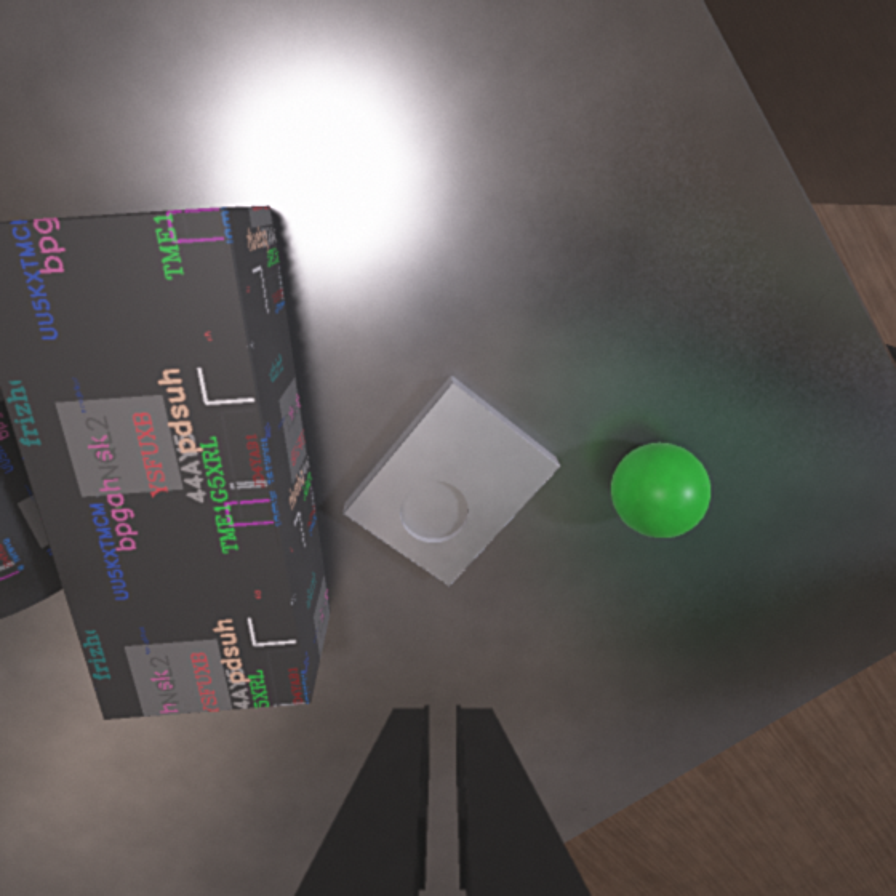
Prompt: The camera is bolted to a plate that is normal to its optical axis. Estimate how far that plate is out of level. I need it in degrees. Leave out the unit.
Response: 21

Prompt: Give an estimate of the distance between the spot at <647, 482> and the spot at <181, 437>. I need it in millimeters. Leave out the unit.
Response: 186

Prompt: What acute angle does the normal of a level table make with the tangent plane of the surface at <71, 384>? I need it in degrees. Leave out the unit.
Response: 90

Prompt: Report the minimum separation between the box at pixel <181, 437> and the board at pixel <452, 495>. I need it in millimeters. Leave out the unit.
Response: 14

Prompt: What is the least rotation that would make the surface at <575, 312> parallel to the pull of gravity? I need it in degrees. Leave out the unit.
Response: 90

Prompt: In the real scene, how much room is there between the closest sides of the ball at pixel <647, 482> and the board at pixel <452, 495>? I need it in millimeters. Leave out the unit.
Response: 24

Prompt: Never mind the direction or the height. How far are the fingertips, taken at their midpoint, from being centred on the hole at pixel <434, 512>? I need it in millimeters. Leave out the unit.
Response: 30

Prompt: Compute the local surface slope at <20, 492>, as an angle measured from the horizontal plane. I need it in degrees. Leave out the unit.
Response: 62

